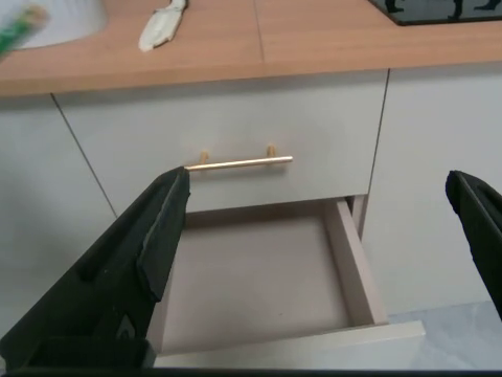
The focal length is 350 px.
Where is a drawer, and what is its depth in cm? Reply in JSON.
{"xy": [144, 130], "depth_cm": 37.0}
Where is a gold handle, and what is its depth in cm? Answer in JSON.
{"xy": [272, 160], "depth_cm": 39.0}
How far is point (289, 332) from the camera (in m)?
0.479
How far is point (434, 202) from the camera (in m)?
0.493
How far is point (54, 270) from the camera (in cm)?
51.3
